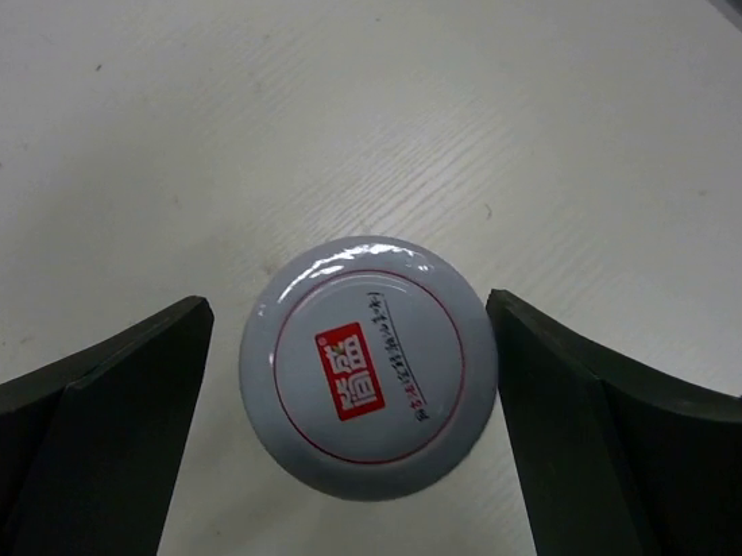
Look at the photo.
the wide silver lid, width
0.059 m

